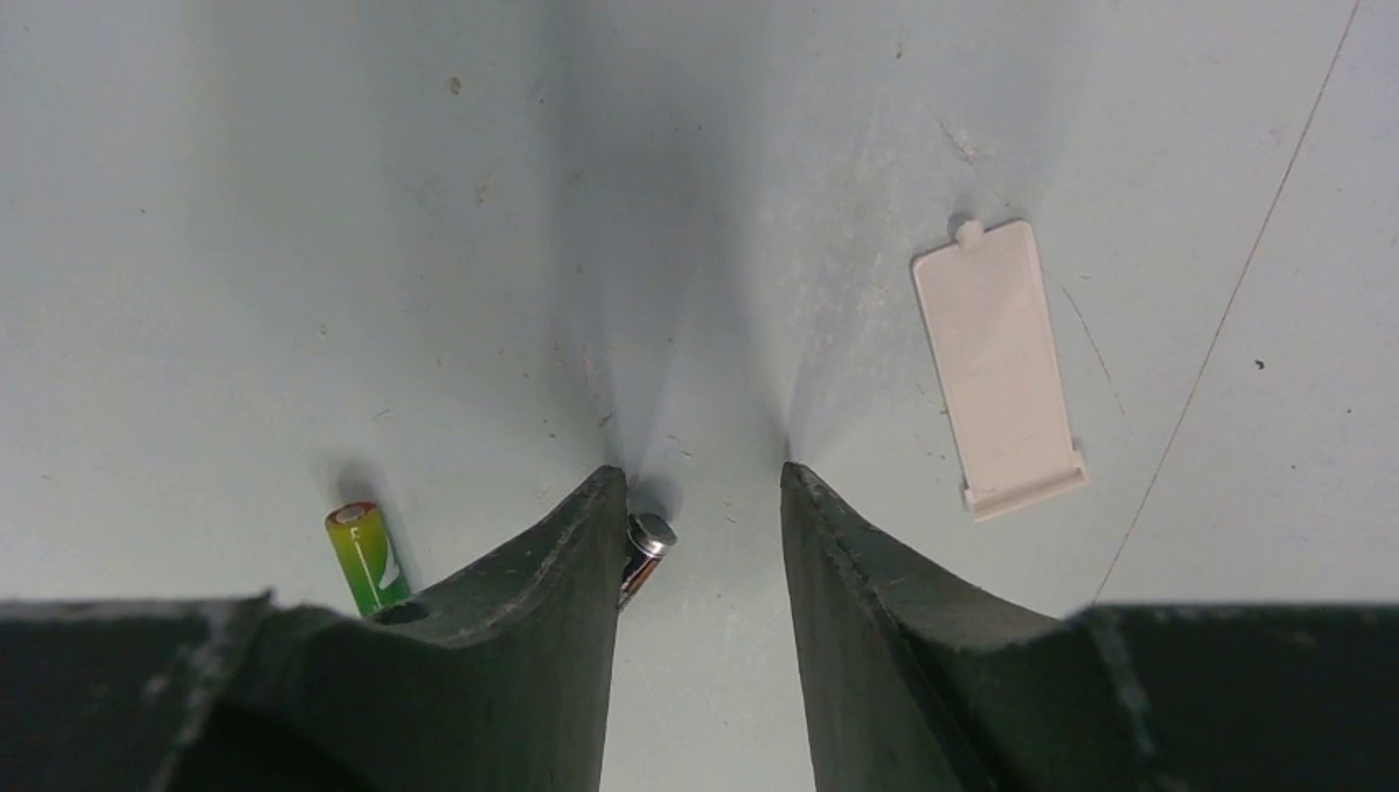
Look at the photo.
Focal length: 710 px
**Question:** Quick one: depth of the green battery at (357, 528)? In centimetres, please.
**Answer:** about 14.4 cm

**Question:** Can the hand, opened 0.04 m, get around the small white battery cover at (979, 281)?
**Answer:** yes

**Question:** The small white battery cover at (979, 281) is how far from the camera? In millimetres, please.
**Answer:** about 140 mm

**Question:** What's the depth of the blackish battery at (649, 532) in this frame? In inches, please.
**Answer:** about 6.0 in

